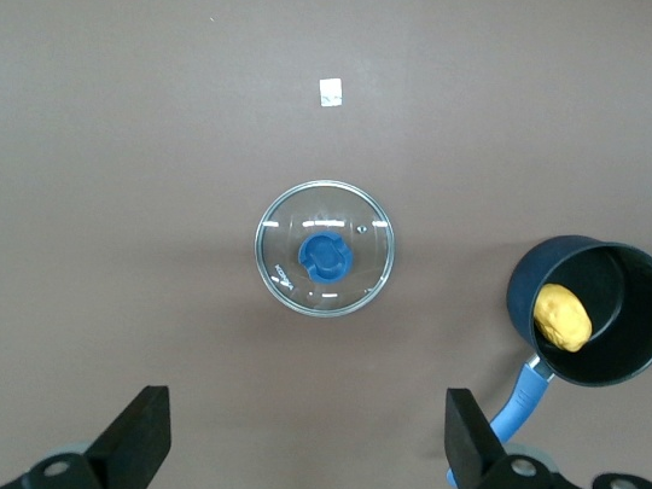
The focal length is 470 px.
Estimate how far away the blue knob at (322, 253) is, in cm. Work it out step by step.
True size ≈ 5.9 cm
Edges: (311, 236), (340, 279)
Size in the image = √((340 - 311)² + (279 - 236)²) = 52 px
Depth = focal length · true size / size in the image = 470 · 5.9 / 52 = 53.3 cm
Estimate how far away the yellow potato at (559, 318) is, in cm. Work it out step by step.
True size ≈ 5.9 cm
Edges: (543, 335), (578, 300)
Size in the image = √((578 - 543)² + (335 - 300)²) = 49 px
Depth = focal length · true size / size in the image = 470 · 5.9 / 49 = 56.6 cm
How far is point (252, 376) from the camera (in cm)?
60.3
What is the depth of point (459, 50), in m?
0.551
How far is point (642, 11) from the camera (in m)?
0.553
